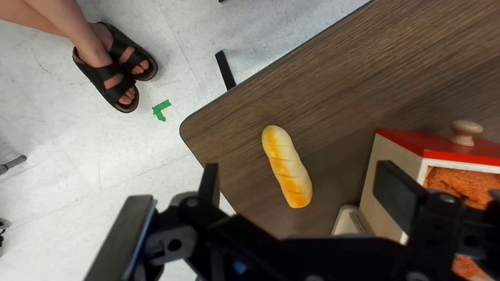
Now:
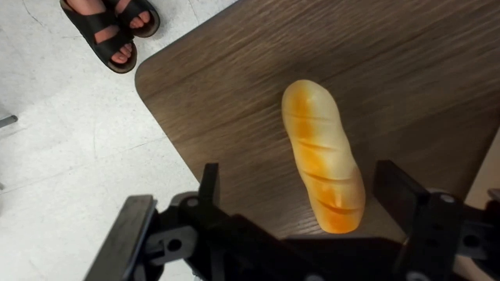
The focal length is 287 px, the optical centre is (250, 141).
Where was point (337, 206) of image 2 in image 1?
[296, 191]
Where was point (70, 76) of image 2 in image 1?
[77, 117]
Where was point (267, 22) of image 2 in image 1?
[251, 97]
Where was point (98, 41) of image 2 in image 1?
[107, 88]
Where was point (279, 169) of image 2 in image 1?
[263, 174]
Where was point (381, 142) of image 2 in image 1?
[316, 154]
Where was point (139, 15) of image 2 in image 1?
[140, 63]
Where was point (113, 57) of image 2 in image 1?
[120, 99]
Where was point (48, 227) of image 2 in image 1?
[53, 259]
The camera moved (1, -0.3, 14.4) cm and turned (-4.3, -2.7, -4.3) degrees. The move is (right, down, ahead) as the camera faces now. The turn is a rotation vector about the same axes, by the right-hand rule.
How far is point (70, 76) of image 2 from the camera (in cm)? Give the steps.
In image 1: (77, 117)
Lens distortion: small
Without the rotation = (77, 117) rotated by (4.3, 2.7, 4.3) degrees = (96, 84)
Disparity in x = 96 - 70 = 26 px
Pixels from centre = 96 - 250 = -154 px
Depth = (focal length · move right - pixels from centre · move ahead) / disparity = (287 · 1 - (-154) · 14.4) / 26 = (287 - (-2217.6)) / 26 = 2504.6 / 26 = 96.3 cm
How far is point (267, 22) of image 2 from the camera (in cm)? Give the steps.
In image 1: (251, 97)
Lens distortion: small
Without the rotation = (251, 97) rotated by (4.3, 2.7, 4.3) degrees = (269, 75)
Disparity in y = 75 - 22 = 53 px
Pixels from centre = 75 - 141 = -66 px
Depth = (focal length · move down - pixels from centre · move ahead) / disparity = (287 · (-0.3) - (-66) · 14.4) / 53 = (-86.1 - (-950.4)) / 53 = 864.3 / 53 = 16.3 cm
